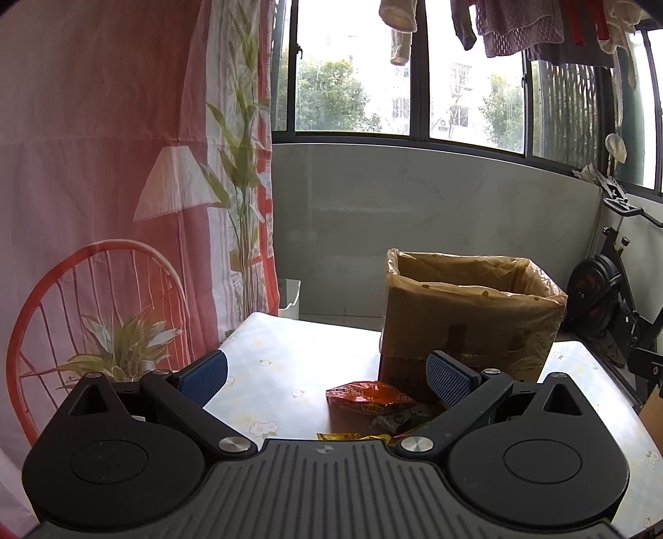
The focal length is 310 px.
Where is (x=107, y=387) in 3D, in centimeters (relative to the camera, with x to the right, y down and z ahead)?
(-6.9, 3.3, 7.7)

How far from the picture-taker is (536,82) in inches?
53.59

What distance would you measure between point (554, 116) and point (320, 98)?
1.570 meters

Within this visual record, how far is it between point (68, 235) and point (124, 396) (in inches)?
13.17

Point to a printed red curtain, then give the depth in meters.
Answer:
(103, 186), 0.331 meters

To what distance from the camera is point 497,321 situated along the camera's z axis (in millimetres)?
413

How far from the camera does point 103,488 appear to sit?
0.039 meters

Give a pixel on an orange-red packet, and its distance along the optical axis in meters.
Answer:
(367,396), 0.413 meters

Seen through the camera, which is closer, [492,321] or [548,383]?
[548,383]

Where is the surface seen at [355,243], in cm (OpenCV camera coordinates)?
(16.5, -21.9, 168.9)

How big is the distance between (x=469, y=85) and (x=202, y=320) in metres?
1.844

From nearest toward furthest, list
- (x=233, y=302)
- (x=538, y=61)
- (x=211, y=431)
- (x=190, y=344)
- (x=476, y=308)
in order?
(x=211, y=431) → (x=476, y=308) → (x=190, y=344) → (x=233, y=302) → (x=538, y=61)

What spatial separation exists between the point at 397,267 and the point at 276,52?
5.398ft

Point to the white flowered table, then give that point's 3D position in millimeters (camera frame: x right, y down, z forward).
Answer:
[286, 368], at (-76, 168, 597)

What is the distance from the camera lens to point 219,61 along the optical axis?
53.5 centimetres

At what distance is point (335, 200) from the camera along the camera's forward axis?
1.606 m

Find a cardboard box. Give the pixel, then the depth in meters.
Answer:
(467, 327), 0.431 meters

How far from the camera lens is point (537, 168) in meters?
1.507

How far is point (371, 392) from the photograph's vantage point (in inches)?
16.66

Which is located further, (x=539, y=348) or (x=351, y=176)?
(x=351, y=176)

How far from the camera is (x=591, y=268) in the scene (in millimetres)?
1330
